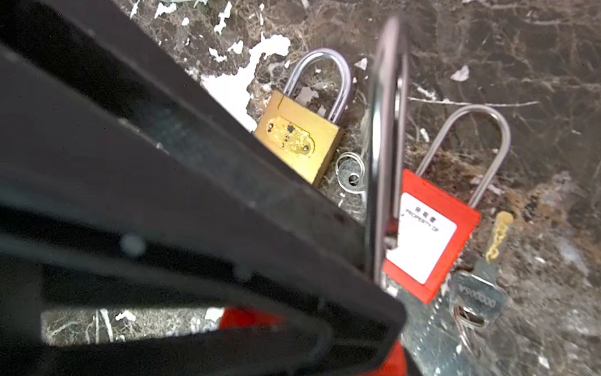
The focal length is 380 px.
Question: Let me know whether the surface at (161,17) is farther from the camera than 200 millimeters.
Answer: Yes

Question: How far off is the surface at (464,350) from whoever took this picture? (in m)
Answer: 0.19 meters

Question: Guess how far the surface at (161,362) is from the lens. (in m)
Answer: 0.07 meters

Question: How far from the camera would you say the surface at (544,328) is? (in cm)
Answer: 17 centimeters

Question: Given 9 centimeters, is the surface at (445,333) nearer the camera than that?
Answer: No

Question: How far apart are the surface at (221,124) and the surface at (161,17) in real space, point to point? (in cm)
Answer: 25 centimeters

